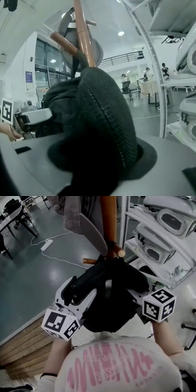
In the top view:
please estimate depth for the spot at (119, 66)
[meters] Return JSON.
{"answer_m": 5.1}
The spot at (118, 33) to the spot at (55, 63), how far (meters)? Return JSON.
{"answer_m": 4.8}
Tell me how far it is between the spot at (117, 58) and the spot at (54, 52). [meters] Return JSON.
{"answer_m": 4.7}
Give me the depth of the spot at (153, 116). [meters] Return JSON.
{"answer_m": 1.3}
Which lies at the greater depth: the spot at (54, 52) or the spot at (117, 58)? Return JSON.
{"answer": "spot at (117, 58)"}
